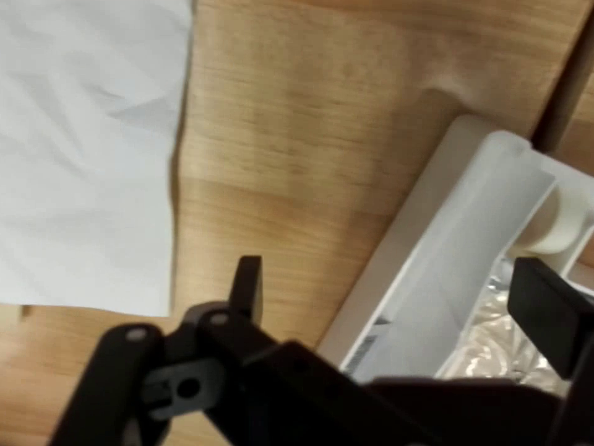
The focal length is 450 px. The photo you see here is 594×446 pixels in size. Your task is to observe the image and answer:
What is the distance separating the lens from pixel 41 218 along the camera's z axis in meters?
0.207

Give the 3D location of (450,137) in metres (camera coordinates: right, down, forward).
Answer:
(0.063, -0.035, 0.186)

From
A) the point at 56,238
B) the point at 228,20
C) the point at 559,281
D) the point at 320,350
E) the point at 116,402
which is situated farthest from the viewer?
the point at 320,350

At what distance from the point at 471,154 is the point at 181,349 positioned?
11.5cm

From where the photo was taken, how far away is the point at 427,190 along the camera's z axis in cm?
18.5

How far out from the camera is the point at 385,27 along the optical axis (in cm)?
17.5

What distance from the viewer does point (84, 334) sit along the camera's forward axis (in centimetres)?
24.1

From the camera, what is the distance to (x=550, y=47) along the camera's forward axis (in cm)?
17.9

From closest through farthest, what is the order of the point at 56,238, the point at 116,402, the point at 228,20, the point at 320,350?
the point at 116,402, the point at 228,20, the point at 56,238, the point at 320,350

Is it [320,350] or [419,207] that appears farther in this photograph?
[320,350]

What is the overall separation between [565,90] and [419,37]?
6.7cm

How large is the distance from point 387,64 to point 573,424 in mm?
145

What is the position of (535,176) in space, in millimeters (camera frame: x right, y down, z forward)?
(85, -17, 160)

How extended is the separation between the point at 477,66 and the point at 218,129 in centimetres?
10.9

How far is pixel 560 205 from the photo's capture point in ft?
0.548

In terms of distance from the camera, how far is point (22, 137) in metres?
0.192

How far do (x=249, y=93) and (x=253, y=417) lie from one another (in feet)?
0.430

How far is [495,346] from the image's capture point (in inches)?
8.09

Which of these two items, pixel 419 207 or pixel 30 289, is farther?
pixel 30 289

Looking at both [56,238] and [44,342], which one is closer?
[56,238]

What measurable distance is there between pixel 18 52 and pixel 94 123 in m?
0.036

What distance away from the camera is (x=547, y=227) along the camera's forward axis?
0.171m

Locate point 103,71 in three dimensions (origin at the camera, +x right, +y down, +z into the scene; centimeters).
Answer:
(-7.6, -6.0, 18.0)
